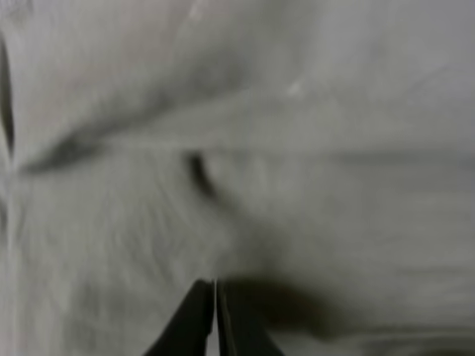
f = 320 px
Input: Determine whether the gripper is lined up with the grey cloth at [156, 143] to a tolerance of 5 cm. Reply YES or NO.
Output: YES
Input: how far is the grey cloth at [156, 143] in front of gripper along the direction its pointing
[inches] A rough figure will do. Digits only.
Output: 2
